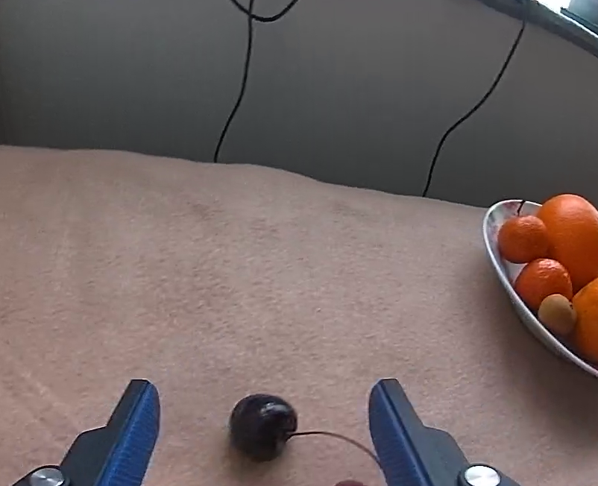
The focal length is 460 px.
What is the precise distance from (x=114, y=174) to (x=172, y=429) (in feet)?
0.60

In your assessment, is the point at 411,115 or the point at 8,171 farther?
the point at 411,115

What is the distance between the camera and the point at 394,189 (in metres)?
0.54

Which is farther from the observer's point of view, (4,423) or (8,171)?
(8,171)

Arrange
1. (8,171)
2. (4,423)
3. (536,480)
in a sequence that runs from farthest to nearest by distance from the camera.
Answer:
(8,171) → (536,480) → (4,423)

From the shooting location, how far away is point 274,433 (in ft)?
0.55

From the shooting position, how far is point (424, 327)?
257mm

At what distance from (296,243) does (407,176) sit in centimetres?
28.8

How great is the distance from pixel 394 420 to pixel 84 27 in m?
0.42

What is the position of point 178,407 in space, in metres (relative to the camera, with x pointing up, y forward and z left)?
(-0.070, 0.180, 0.051)

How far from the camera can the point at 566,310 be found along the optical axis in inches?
9.58

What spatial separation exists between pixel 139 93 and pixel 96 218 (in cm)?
21.1

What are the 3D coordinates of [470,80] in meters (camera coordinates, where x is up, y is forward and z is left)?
(0.180, 0.459, -0.190)

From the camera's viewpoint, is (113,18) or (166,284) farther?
(113,18)

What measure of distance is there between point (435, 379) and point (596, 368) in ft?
0.39

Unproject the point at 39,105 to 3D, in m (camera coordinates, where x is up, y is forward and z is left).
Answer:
(0.146, 0.400, 0.263)

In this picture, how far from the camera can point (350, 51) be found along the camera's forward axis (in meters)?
0.42

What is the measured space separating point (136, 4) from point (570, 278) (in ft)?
1.36

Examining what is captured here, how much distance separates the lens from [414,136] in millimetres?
491

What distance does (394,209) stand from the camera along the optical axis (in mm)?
346

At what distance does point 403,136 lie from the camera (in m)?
0.49

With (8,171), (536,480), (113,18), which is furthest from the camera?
(113,18)

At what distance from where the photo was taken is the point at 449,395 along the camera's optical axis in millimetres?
224
